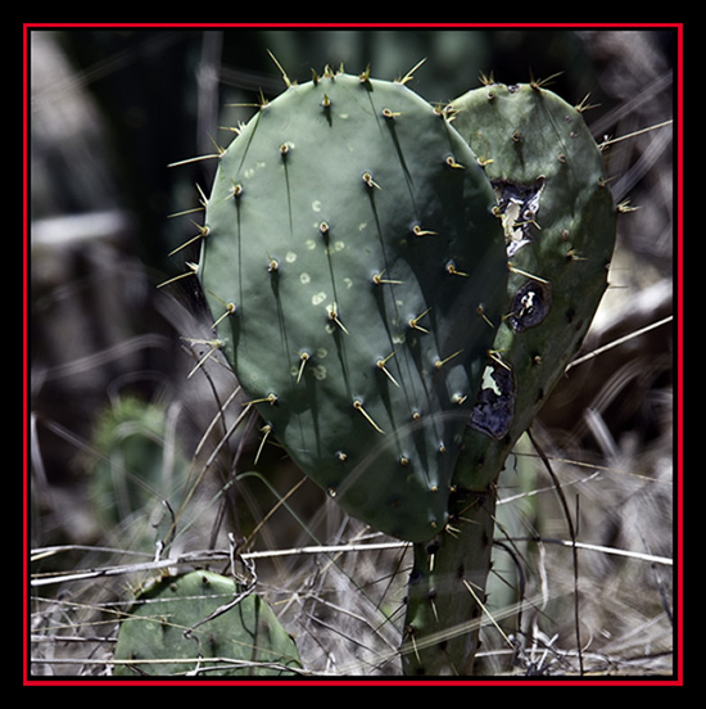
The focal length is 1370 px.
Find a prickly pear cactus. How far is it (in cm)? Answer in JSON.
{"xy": [521, 346], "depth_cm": 65.8}
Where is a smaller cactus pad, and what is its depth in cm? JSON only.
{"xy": [198, 640], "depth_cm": 68.2}
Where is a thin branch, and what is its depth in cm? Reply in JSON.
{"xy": [574, 545], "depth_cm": 67.8}
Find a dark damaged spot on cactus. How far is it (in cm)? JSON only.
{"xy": [494, 401], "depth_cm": 65.7}
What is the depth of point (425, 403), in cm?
61.3
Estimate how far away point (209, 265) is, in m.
0.610
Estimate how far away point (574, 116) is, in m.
0.666
